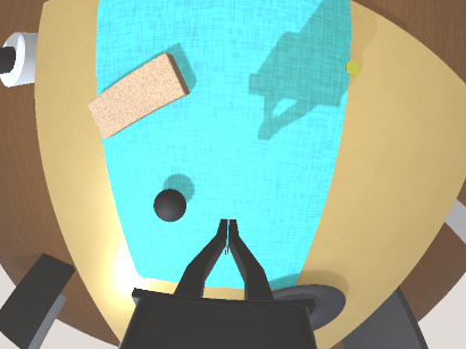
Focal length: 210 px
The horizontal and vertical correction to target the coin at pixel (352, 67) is 13.2 centimeters to the right and 14.3 centimeters up.
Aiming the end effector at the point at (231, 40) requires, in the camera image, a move up.
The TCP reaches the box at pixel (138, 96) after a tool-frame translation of 9.2 centimeters to the left, 10.1 centimeters up and 6.4 centimeters forward.
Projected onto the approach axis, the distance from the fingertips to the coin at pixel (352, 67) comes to 8.0 centimeters.
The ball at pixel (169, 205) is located 8.9 centimeters from the end effector's fingertips.
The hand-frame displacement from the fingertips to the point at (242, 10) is 1.1 centimeters to the right, 19.1 centimeters up and 8.3 centimeters forward.
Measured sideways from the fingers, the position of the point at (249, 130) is 1.9 centimeters to the right.
